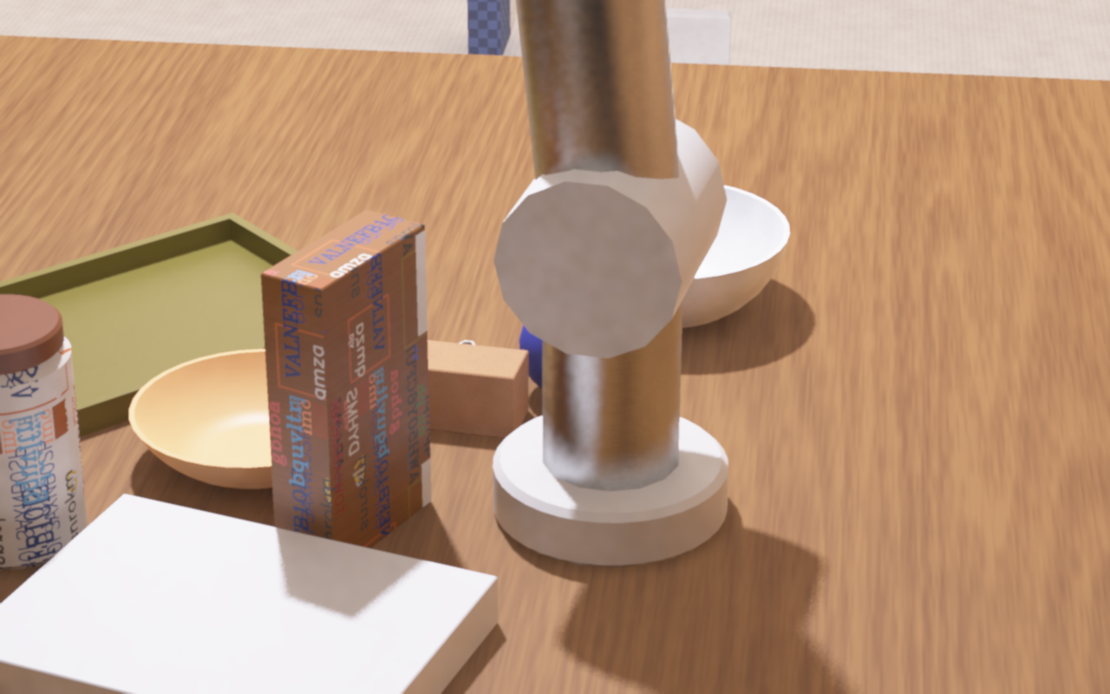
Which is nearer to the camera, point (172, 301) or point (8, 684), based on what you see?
point (8, 684)

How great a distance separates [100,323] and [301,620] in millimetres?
434

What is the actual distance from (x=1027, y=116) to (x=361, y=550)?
0.849m

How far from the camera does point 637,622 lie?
1396mm

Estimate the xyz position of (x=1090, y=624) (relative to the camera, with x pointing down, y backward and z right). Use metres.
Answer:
(0.148, -1.395, 0.286)

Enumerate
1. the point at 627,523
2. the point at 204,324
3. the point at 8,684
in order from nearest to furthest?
the point at 8,684 < the point at 627,523 < the point at 204,324

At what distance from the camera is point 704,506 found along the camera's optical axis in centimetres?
145.2

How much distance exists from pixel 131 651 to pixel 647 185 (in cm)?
35.9

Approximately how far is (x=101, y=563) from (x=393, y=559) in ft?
0.512

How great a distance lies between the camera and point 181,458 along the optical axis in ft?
4.866

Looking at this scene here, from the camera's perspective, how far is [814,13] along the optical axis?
489.1 centimetres

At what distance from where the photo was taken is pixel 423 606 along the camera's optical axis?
1356mm

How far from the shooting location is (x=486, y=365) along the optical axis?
1.573 meters

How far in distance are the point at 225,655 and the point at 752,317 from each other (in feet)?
1.764

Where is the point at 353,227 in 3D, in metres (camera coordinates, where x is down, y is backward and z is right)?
(-0.065, -1.427, -0.110)

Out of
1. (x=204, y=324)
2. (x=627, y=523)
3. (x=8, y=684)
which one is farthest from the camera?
(x=204, y=324)

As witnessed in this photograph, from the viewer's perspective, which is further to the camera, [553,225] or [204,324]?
[204,324]

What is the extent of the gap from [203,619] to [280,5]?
12.092 feet

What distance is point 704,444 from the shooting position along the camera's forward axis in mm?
1500

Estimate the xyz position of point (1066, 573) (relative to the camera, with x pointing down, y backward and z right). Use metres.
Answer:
(0.125, -1.440, 0.282)

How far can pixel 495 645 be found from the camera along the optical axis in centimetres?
137.6

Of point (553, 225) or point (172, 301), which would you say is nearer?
point (553, 225)

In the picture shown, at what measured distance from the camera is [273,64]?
84.61 inches
